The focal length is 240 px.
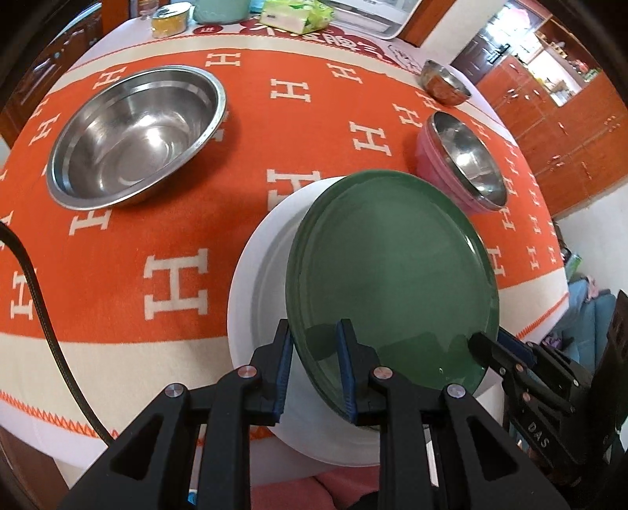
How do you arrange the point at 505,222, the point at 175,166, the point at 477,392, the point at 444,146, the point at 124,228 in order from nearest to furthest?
the point at 175,166, the point at 124,228, the point at 444,146, the point at 477,392, the point at 505,222

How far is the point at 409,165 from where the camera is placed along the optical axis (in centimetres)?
24.0

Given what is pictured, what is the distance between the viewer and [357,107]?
24.6cm

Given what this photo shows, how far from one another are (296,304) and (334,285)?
3.0cm

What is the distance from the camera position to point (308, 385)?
0.14 metres

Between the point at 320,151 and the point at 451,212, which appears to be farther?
the point at 320,151

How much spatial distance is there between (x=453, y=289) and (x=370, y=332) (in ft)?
0.27

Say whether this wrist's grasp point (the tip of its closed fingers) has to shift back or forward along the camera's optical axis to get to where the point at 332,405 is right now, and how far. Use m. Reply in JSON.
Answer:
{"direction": "back", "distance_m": 0.021}

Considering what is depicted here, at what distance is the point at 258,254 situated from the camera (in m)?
0.15

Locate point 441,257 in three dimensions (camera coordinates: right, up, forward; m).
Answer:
(0.101, 0.007, 0.170)

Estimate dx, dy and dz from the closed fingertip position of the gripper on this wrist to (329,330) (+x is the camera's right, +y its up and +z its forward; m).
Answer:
(0.010, 0.000, -0.002)

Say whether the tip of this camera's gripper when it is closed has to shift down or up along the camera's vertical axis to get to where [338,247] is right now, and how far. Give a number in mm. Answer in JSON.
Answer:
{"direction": "up", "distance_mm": 46}

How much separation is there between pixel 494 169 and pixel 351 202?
21.0 centimetres

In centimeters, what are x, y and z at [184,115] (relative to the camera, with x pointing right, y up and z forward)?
(-11.1, 13.2, 15.8)

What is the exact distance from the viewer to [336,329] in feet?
0.38

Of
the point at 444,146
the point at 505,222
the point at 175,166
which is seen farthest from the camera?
the point at 505,222

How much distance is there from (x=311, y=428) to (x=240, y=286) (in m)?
0.10

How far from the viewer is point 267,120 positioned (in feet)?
0.66

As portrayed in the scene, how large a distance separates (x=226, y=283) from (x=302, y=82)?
0.25 metres

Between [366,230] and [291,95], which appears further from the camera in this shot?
[291,95]

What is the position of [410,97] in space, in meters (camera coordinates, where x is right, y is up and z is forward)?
(0.162, 0.279, 0.303)

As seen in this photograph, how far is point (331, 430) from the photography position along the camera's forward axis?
0.13 m

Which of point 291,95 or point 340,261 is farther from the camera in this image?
point 291,95

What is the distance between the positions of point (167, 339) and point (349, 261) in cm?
12.8

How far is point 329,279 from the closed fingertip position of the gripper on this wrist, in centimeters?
3.0

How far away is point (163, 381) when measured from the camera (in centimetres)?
12.2

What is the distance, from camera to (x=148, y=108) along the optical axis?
0.15 meters
